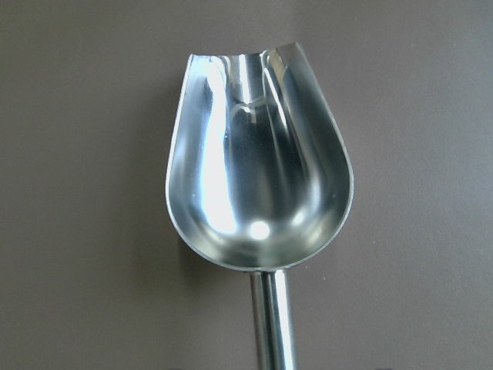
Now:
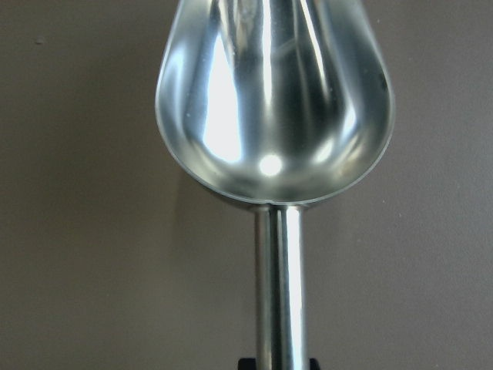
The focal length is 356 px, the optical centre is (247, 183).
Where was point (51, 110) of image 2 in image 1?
out of view
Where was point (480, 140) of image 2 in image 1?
[386, 193]
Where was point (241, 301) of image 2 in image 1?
out of view
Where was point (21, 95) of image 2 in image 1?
out of view
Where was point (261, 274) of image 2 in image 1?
on the gripper
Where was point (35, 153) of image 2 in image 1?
out of view
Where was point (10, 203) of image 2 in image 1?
out of view
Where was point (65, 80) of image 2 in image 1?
out of view
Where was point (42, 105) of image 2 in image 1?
out of view
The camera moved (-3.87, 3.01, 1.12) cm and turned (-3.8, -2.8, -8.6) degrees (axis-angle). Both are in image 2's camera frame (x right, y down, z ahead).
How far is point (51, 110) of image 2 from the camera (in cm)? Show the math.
Match in image 1: out of view, so can't triangulate
Estimated depth ≈ 23.1 cm
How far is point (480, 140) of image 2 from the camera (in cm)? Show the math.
Match in image 1: (386, 193)
Lens distortion: small
With the camera's turn undone = (386, 193) rotated by (3.8, 2.8, 8.6) degrees = (405, 192)
Parallax in x = 405 - 480 = -75 px
Pixels from centre = 405 - 247 = 158 px
Depth = (focal length × move right - pixels from centre × move ahead) / parallax = (356 × (-3.87) - 158 × 1.12) / (-75) = (-1377.72 - 176.96) / (-75) = -1554.68 / (-75) = 20.7 cm
